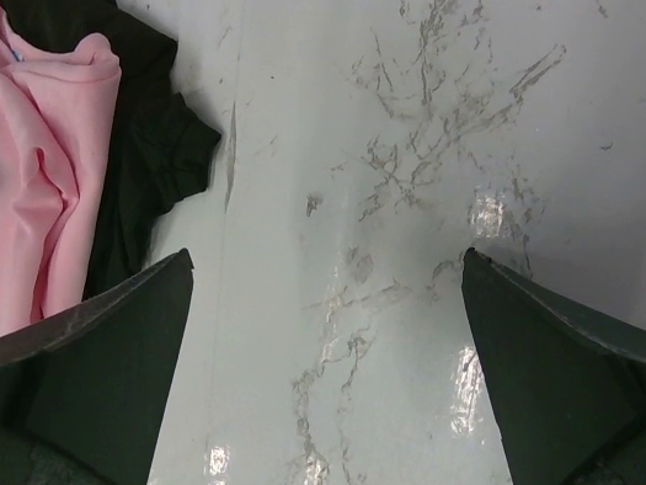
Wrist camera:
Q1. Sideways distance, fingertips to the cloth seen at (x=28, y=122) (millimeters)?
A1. Roughly 153 millimeters left.

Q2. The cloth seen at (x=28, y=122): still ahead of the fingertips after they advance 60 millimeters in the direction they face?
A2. yes

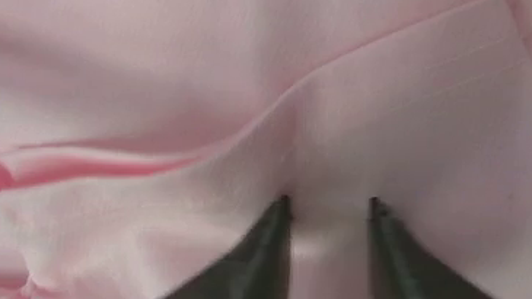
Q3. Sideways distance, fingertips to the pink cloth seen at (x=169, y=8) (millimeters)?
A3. Roughly 43 millimeters left.

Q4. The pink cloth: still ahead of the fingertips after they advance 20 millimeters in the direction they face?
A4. yes

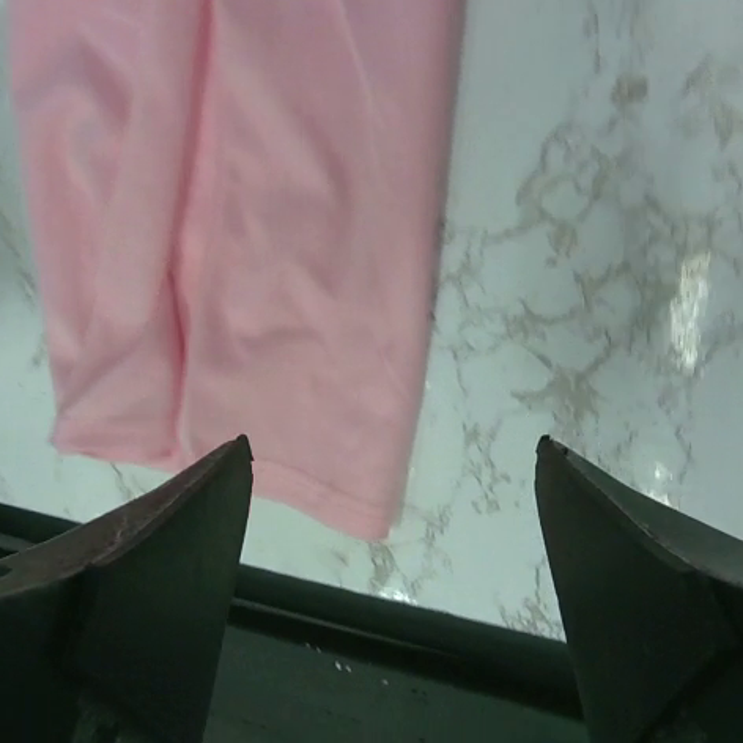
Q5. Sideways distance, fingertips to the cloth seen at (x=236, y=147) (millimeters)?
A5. Roughly 68 millimeters left.

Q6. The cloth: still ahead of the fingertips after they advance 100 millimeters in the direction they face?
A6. yes

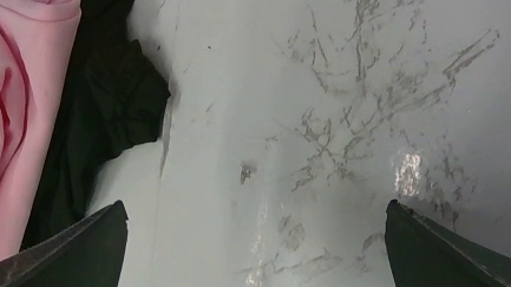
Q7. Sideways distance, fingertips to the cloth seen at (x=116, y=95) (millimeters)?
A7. Roughly 69 millimeters left.

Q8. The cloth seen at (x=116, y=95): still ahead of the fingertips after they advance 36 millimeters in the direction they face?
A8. yes

